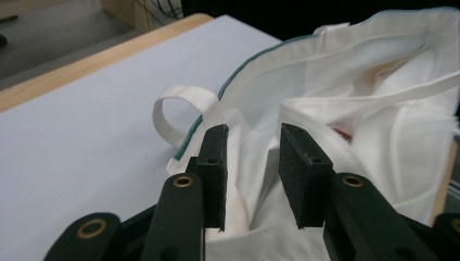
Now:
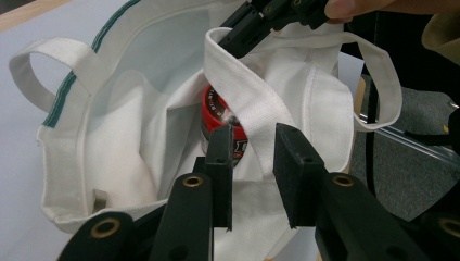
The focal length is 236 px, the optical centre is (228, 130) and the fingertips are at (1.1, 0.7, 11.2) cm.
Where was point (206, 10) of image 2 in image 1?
[305, 61]
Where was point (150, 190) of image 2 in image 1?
[243, 222]
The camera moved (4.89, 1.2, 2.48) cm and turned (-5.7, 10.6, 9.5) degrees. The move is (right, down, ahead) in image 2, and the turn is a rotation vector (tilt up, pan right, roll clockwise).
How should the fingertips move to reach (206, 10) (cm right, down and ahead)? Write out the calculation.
In image 1: (305, 61)
Lens distortion: small
With the camera's turn undone = (305, 61) rotated by (5.7, -10.6, -9.5) degrees = (247, 30)
Disparity in x = 247 - 206 = 41 px
Pixels from centre = 247 - 228 = 19 px
Depth = (focal length * move right - pixels from centre * move ahead) / disparity = (236 * 4.89 - 19 * 2.48) / 41 = (1154.04 - 47.12) / 41 = 1106.92 / 41 = 27.0 cm
Right of the camera = (x - centre x) * depth / focal length = (206 - 228) * 27.0 / 236 = -2.5 cm
Down from the camera = (y - centre y) * depth / focal length = (10 - 130) * 27.0 / 236 = -13.7 cm
From the fingertips = (right, down, depth) - fingertips = (-2.5, -13.7, 27.0) - (1.1, 0.7, 11.2) = (-3.6, -14.4, 15.8) cm
Between the fingers? no
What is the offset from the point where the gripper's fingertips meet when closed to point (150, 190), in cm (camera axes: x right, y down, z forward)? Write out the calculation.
In image 1: (243, 222)
Lens distortion: small
With the camera's turn undone = (243, 222) rotated by (5.7, -10.6, -9.5) degrees = (212, 196)
Disparity in x = 212 - 150 = 62 px
Pixels from centre = 212 - 228 = -16 px
Depth = (focal length * move right - pixels from centre * move ahead) / disparity = (236 * 4.89 - (-16) * 2.48) / 62 = (1154.04 - (-39.68)) / 62 = 1193.72 / 62 = 19.3 cm
Right of the camera = (x - centre x) * depth / focal length = (150 - 228) * 19.3 / 236 = -6.4 cm
Down from the camera = (y - centre y) * depth / focal length = (190 - 130) * 19.3 / 236 = 4.9 cm
From the fingertips = (right, down, depth) - fingertips = (-6.4, 4.9, 19.3) - (1.1, 0.7, 11.2) = (-7.5, 4.2, 8.1) cm
Between the fingers? no
